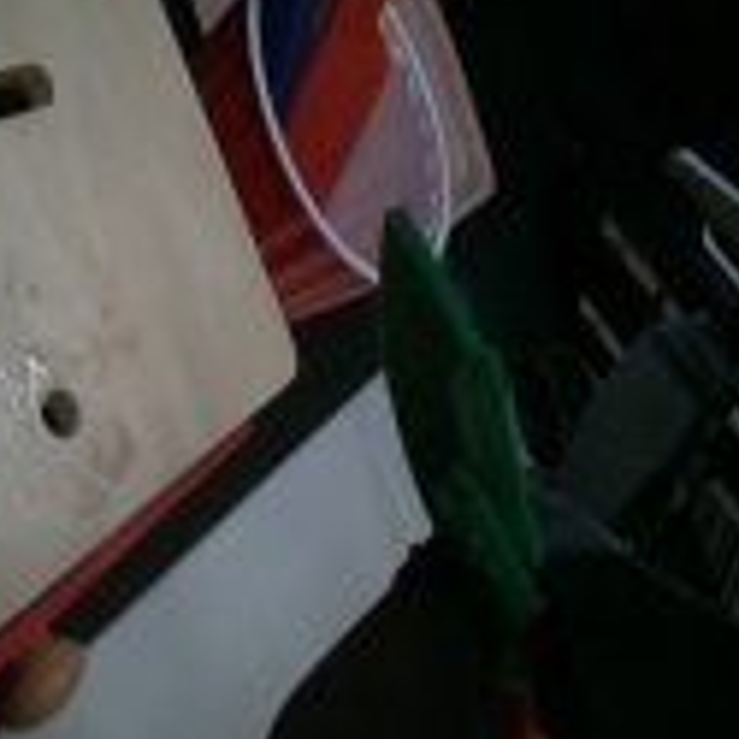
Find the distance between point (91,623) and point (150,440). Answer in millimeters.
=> 110mm
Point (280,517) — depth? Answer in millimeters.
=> 374mm
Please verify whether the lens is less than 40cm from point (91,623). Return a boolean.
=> true
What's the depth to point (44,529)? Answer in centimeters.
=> 18.9cm
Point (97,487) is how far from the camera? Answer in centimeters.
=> 20.0cm
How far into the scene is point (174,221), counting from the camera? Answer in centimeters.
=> 23.3cm
